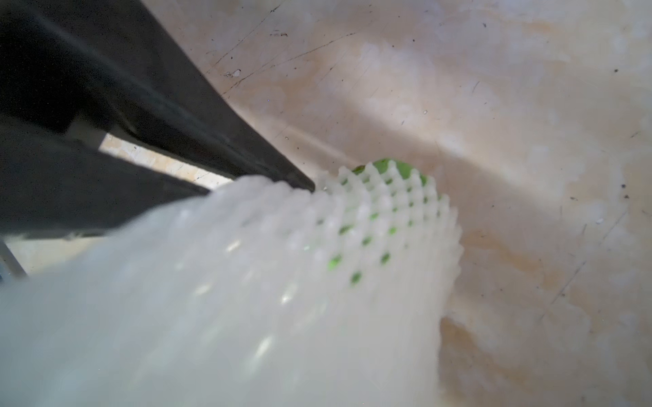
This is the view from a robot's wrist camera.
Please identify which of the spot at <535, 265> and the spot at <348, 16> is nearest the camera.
spot at <535, 265>
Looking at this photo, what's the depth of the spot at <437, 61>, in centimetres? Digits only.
15.1
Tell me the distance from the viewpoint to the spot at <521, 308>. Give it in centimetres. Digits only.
12.3
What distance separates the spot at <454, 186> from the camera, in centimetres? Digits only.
13.8
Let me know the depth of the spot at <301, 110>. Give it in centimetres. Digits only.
16.9
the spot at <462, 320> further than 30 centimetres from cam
No
